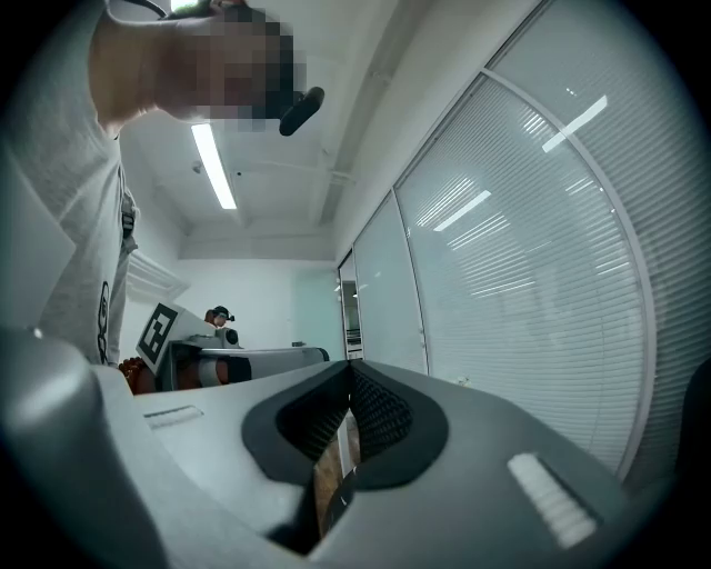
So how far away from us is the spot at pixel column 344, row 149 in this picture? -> It's roughly 6.7 feet from the lens.
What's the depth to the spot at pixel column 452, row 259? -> Depth: 2.9 feet.
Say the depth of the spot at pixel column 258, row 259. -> The camera is 9.6 feet from the spot at pixel column 258, row 259.
